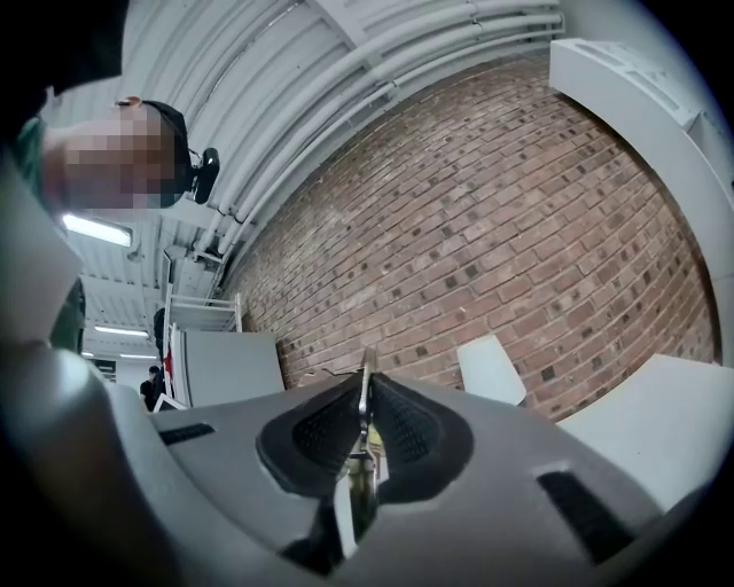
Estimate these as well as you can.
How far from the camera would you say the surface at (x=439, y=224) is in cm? 61.2 cm
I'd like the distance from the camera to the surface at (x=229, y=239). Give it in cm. 133.5 cm
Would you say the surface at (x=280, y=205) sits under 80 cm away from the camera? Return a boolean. False
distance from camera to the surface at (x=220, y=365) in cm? 63.1 cm
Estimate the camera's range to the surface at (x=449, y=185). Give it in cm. 60.7 cm
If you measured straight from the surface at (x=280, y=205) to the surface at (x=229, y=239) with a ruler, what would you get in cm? 58.2 cm
